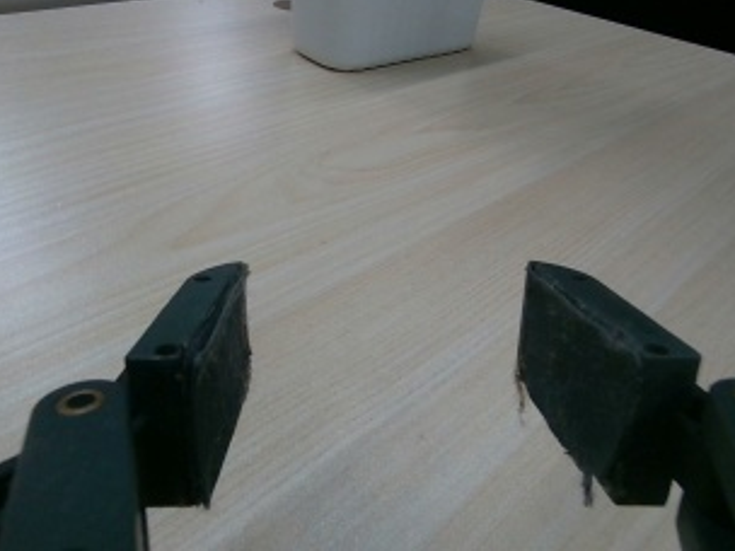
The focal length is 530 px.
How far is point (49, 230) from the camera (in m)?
0.199
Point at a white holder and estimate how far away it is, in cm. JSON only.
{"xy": [388, 13], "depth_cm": 33.7}
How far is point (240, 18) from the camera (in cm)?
43.7
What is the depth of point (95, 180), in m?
0.229
